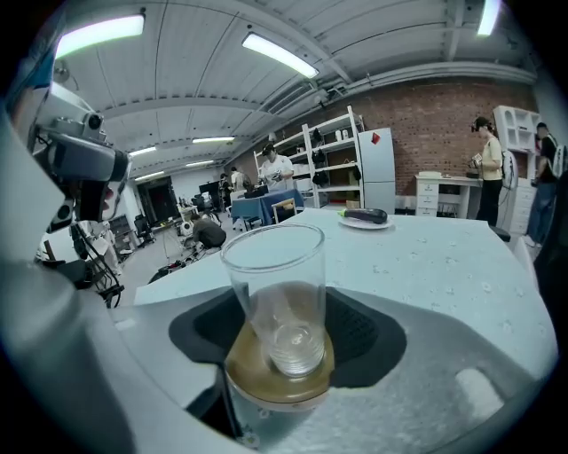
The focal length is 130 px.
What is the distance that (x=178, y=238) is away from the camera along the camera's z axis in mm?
3325

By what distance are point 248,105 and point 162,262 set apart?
148.15 inches

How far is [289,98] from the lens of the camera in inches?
88.70

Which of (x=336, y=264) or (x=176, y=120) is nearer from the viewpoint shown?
(x=336, y=264)

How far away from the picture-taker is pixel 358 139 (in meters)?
1.836

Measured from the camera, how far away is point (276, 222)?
4.942ft

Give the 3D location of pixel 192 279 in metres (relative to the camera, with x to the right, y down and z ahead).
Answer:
(-0.215, 0.136, 0.263)

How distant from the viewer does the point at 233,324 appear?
6.4 cm

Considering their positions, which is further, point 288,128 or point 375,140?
point 288,128

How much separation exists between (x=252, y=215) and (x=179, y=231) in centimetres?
359.2

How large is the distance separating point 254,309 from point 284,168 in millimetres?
2060

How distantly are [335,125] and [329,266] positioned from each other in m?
2.892

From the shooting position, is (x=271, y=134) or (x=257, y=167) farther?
(x=257, y=167)

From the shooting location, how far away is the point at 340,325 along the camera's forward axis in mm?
60

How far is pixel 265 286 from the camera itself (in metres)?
0.061

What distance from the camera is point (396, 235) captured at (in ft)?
0.893

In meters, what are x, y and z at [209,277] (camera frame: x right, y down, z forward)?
(-0.166, 0.126, 0.265)

